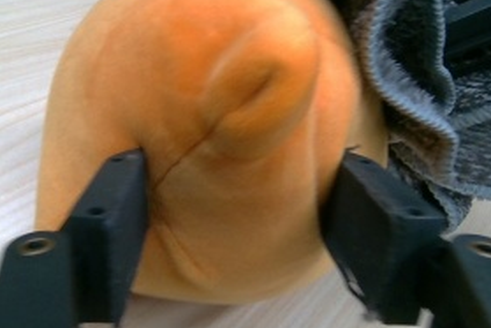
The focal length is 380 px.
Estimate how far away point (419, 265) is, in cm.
7.1
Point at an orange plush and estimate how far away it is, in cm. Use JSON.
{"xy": [208, 76], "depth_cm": 8.0}
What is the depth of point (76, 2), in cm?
28.7
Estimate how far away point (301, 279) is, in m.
0.110
